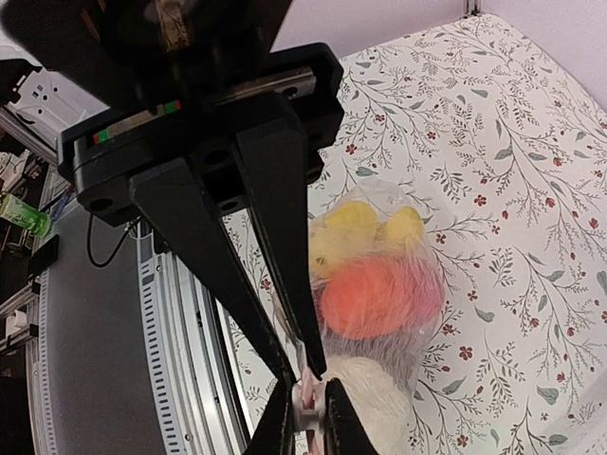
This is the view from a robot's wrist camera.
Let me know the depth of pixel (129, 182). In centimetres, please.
8 centimetres

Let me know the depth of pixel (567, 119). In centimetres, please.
39 centimetres

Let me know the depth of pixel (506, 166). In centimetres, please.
39 centimetres

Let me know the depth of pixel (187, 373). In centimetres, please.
41 centimetres

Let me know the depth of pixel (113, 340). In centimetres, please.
48 centimetres

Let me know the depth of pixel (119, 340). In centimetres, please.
47 centimetres

